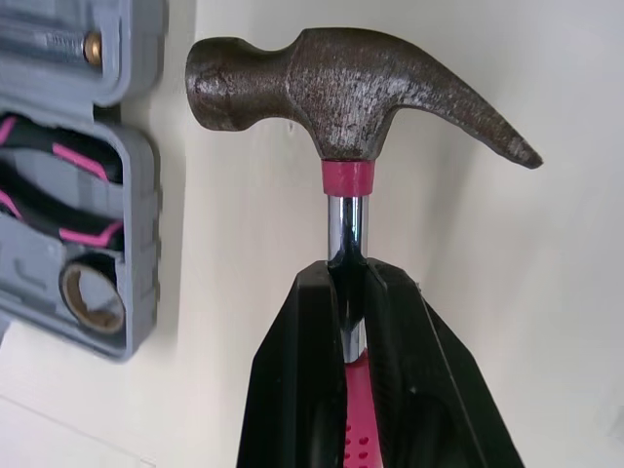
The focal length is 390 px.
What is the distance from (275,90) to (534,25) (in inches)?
3.07

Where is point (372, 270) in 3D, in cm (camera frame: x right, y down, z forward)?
(1.4, 0.8, 9.0)

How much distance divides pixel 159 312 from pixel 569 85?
0.193 meters

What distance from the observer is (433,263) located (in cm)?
14.1

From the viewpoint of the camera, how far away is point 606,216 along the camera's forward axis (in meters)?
0.119

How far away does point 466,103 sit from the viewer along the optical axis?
0.082 metres

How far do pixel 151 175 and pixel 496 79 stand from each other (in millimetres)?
131

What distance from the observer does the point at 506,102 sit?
116 millimetres

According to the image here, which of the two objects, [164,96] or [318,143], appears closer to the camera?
[318,143]

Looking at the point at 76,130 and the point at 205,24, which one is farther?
the point at 76,130

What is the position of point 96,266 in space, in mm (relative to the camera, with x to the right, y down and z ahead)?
(-103, 15, 181)

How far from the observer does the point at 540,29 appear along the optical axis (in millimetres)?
107

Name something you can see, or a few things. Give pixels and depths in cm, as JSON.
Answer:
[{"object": "hammer", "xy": [341, 93], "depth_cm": 8.5}]

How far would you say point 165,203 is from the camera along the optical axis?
0.169 m

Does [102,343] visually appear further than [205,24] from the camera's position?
Yes

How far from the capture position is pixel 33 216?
0.173 metres

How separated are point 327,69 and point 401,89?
0.055 feet

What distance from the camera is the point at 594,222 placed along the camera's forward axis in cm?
12.1
